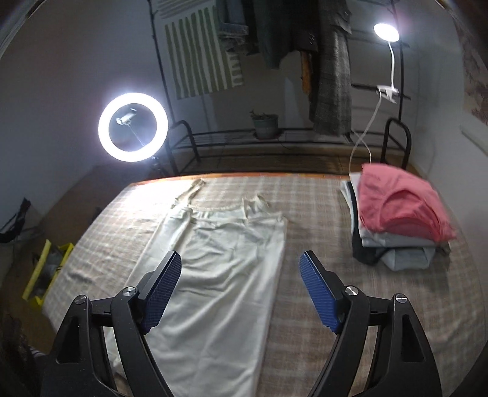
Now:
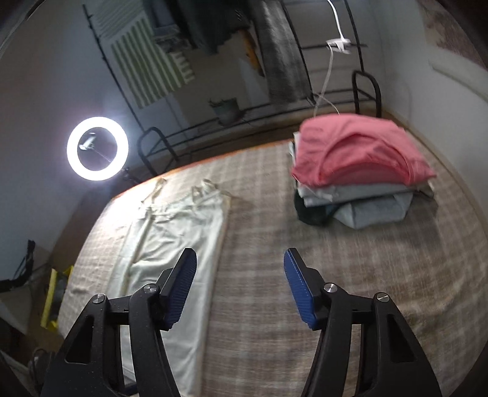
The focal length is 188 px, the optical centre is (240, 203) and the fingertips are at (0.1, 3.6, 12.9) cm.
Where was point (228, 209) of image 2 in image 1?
[286, 233]
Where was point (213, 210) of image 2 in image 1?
[271, 230]
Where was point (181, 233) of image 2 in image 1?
[231, 247]
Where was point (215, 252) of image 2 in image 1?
[276, 275]
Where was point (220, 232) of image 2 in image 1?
[281, 256]
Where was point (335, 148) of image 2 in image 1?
[389, 199]
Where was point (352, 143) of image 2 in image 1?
[402, 197]
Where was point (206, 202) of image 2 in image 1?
[265, 220]
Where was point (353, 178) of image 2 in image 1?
[400, 229]
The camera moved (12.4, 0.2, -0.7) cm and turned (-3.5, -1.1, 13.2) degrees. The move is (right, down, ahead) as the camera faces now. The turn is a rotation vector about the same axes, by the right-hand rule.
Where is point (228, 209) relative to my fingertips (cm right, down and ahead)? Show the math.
Same point in image 1: (286, 233)
Lens distortion: small
With the camera's turn undone = (286, 233) rotated by (3.5, 1.1, -13.2) degrees = (294, 210)
Shift in x = 294 - 228 = 66 px
Pixels from centre = 294 - 240 = 54 px
Depth = (focal length * move right - pixels from centre * move ahead) / shift = (188 * 12.4 - 54 * (-0.7)) / 66 = (2331.2 - (-37.8)) / 66 = 2369 / 66 = 35.9 cm
Right of the camera = (x - centre x) * depth / focal length = (228 - 240) * 35.9 / 188 = -2.3 cm
Down from the camera = (y - centre y) * depth / focal length = (209 - 203) * 35.9 / 188 = 1.1 cm
Offset = (right, down, depth) - fingertips = (-2.3, 1.1, 35.9) - (0.1, 3.6, 12.9) = (-2.4, -2.5, 23.0) cm
Between the fingers? no
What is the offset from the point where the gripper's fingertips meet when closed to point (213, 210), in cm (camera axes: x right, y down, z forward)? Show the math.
Same point in image 1: (271, 230)
Lens distortion: small
With the camera's turn undone = (271, 230) rotated by (3.5, 1.1, -13.2) degrees = (279, 210)
Shift in x = 279 - 213 = 66 px
Pixels from centre = 279 - 240 = 39 px
Depth = (focal length * move right - pixels from centre * move ahead) / shift = (188 * 12.4 - 39 * (-0.7)) / 66 = (2331.2 - (-27.3)) / 66 = 2358.5 / 66 = 35.7 cm
Right of the camera ~ -5.3 cm
Down from the camera ~ 1.4 cm
Offset = (right, down, depth) - fingertips = (-5.3, 1.4, 35.7) - (0.1, 3.6, 12.9) = (-5.4, -2.2, 22.8) cm
Between the fingers? no
